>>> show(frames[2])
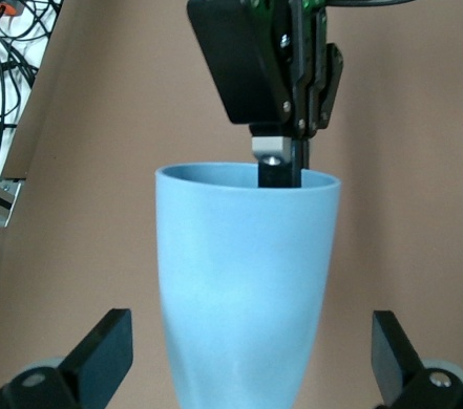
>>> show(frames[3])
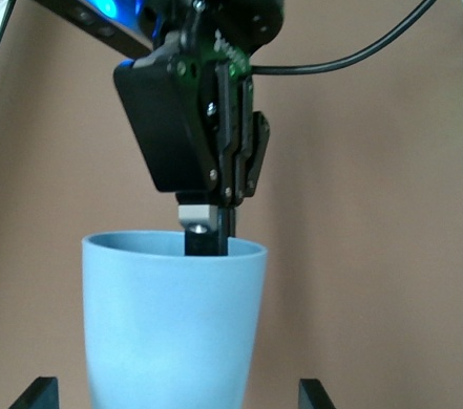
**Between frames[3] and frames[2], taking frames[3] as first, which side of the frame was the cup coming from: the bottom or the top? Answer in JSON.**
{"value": "the bottom"}

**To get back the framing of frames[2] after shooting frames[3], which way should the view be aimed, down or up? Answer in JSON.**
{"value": "down"}

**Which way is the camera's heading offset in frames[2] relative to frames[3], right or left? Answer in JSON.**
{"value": "left"}

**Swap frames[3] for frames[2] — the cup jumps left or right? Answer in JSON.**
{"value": "right"}

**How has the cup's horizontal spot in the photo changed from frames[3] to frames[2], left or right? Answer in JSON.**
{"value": "right"}

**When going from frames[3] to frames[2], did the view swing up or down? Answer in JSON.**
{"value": "down"}

